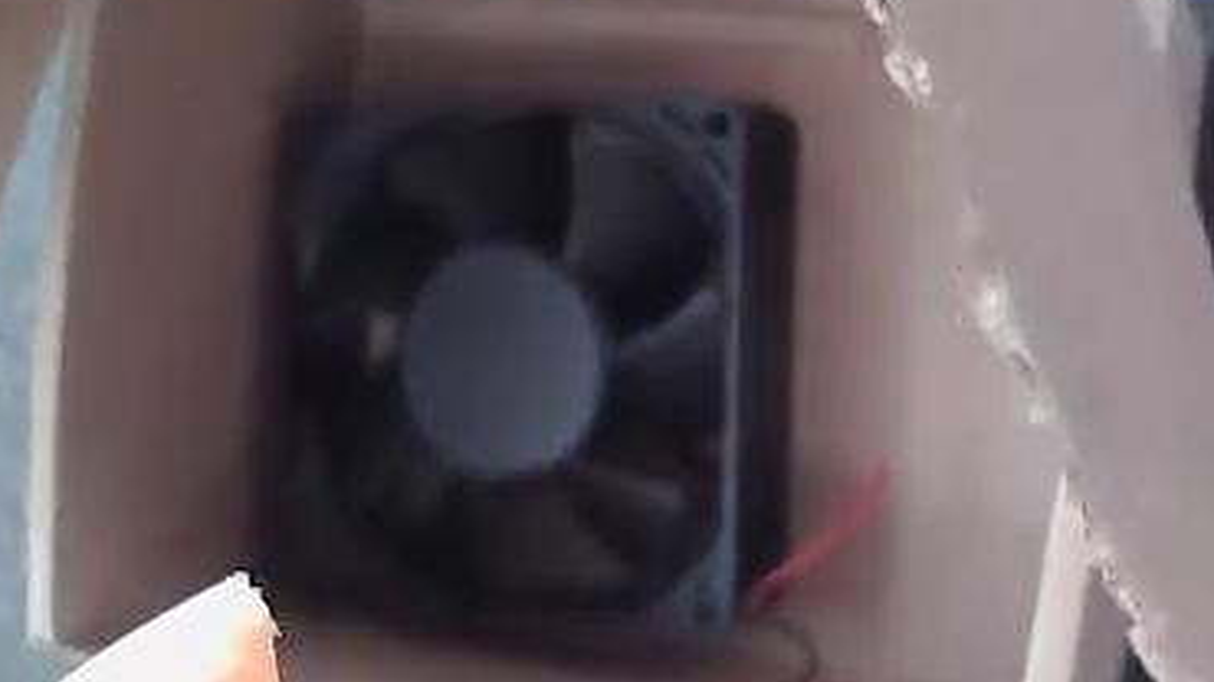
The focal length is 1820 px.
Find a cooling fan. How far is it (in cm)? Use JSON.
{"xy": [539, 293], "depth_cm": 31.2}
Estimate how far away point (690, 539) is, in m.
0.32
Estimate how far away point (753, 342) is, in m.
0.32
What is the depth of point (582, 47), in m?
0.34
